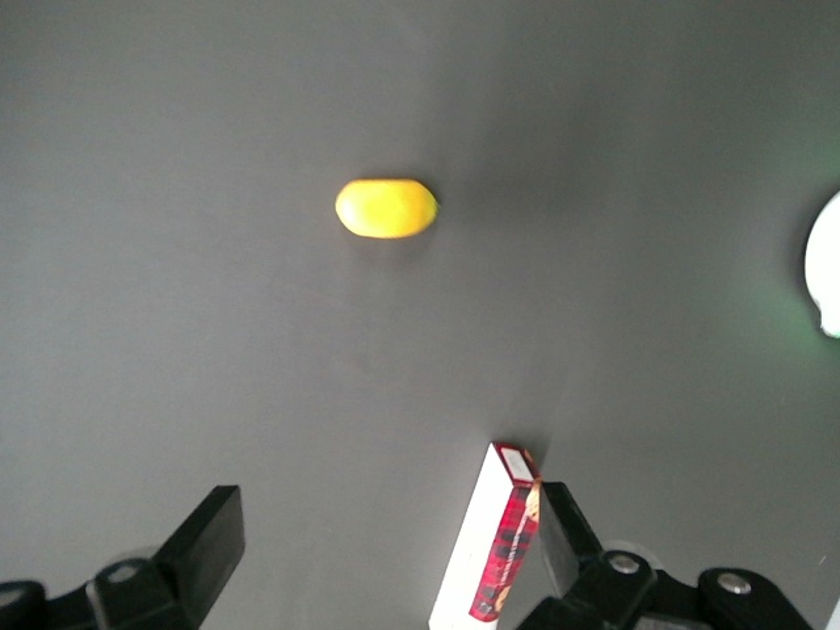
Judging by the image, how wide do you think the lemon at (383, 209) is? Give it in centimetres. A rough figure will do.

5

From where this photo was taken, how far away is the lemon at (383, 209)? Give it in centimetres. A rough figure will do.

42

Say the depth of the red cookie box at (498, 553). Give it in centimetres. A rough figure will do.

49

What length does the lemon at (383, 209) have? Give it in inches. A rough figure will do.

3

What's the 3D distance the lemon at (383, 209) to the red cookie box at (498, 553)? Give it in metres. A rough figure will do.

0.34

